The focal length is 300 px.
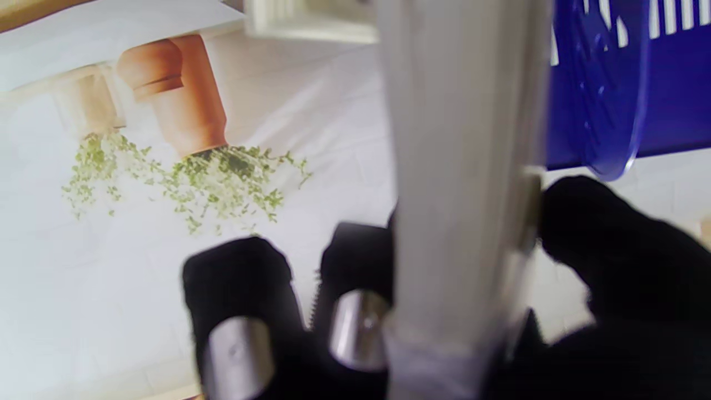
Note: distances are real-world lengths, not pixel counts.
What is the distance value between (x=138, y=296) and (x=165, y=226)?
0.320ft

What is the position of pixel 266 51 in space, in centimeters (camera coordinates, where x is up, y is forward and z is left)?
(17.7, 35.9, 9.7)

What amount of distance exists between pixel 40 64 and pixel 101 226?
19.5 centimetres

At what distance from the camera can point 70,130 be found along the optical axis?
348 millimetres

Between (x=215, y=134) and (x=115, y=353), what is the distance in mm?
309

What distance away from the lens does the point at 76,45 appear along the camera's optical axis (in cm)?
33.6

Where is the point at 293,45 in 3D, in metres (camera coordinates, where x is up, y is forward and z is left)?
(0.185, 0.361, 0.066)

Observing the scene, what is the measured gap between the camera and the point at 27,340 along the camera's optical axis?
36.1 centimetres

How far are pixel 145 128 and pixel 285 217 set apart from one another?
0.20m

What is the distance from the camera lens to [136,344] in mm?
387

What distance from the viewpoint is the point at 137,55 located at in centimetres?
34.3

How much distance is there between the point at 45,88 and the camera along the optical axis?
0.34 meters

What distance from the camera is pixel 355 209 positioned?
1.309 ft

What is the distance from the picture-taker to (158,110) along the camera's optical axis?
355 millimetres

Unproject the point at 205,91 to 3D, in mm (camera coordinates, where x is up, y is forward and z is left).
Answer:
(128, 357, 169)

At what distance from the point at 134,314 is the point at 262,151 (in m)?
0.26

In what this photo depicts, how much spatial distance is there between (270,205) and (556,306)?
41.3 centimetres

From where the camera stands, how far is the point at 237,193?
1.249 ft
